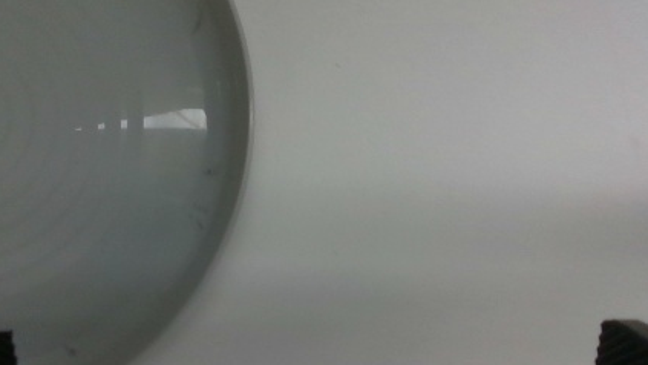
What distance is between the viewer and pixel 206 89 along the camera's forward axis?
0.726ft

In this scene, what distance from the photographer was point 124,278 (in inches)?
8.59

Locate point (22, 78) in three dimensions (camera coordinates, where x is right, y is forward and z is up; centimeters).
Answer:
(-9.6, 21.8, 3.3)

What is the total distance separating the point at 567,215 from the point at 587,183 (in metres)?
0.012

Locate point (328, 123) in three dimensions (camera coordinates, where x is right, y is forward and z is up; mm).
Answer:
(1, 227, 19)

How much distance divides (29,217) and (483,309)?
0.149 metres

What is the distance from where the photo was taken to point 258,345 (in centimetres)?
22.3

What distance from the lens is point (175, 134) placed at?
0.221m

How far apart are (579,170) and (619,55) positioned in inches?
1.59

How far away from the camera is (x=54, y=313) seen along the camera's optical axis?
217 millimetres

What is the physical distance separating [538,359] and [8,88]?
0.192 meters

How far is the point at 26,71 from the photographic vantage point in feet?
0.715

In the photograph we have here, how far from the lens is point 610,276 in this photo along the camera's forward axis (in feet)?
0.767

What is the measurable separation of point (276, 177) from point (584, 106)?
0.104 meters

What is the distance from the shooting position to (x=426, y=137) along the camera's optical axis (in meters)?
0.230

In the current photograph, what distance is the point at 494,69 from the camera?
23.2cm

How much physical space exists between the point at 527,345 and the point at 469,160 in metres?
0.063

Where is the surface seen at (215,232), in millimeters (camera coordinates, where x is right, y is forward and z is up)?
(-35, 221, -16)
